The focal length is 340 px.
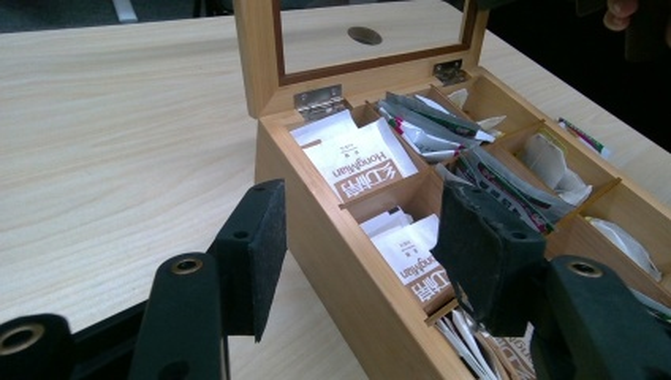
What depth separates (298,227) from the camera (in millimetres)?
215

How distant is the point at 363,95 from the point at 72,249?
21.6 centimetres

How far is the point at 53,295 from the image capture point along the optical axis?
195 millimetres

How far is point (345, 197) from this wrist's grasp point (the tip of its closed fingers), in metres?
0.093

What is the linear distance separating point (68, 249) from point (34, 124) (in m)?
0.124

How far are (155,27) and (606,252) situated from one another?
0.465 meters

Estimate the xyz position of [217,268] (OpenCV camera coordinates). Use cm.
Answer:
(-2.4, 1.6, 7.1)

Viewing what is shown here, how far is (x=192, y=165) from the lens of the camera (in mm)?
272

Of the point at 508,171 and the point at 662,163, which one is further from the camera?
the point at 662,163

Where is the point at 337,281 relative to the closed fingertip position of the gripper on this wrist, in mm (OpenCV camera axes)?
(-8, 44, 80)

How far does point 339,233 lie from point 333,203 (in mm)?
18

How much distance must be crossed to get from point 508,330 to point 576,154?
0.815 ft

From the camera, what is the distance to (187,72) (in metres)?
0.344

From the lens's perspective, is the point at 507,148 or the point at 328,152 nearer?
the point at 328,152

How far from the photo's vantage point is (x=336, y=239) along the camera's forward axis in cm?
17.8

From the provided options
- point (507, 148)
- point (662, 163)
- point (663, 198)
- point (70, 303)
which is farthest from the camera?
point (662, 163)

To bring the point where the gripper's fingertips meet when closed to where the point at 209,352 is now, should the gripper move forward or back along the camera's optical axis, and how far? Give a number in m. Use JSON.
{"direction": "back", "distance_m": 0.064}

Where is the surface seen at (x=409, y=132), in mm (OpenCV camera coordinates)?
(51, -40, 238)

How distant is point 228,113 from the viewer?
31.9cm

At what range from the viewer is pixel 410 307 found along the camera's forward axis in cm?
15.4

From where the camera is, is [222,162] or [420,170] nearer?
[420,170]

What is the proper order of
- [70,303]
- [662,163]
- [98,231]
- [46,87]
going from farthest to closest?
[662,163] > [46,87] > [98,231] > [70,303]

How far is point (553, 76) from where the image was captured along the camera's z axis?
20.28 inches

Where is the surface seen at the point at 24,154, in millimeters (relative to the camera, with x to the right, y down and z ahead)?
(-225, -26, 247)

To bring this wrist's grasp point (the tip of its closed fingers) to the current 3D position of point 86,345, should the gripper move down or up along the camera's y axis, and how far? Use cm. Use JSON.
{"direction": "down", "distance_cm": 2.0}

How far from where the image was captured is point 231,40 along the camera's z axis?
39.7 centimetres

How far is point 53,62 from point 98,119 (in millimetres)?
92
